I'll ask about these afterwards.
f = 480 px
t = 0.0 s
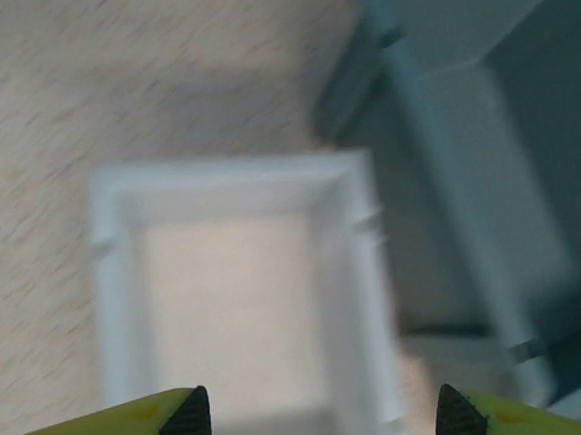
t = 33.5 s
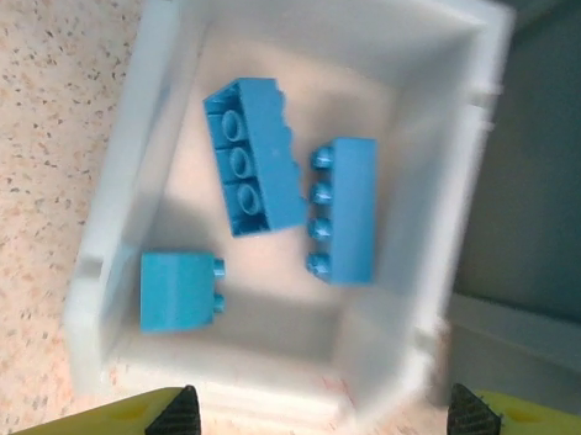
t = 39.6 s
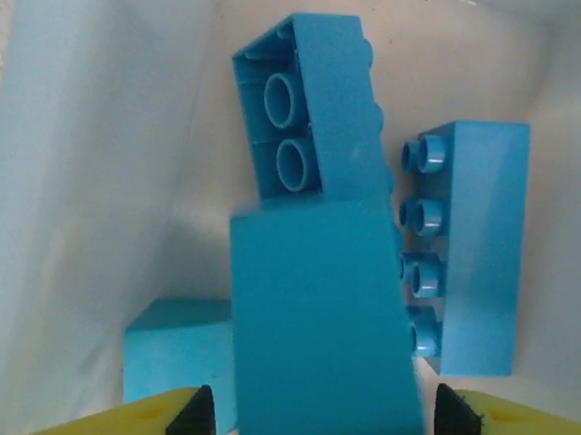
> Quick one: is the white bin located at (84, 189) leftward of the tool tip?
Yes.
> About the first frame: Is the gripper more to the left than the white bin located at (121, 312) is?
No.
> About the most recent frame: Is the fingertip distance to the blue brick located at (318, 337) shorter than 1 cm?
No.
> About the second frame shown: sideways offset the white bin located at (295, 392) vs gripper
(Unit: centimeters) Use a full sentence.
The side offset from the fingertips to the white bin located at (295, 392) works out to 1.2 cm left.
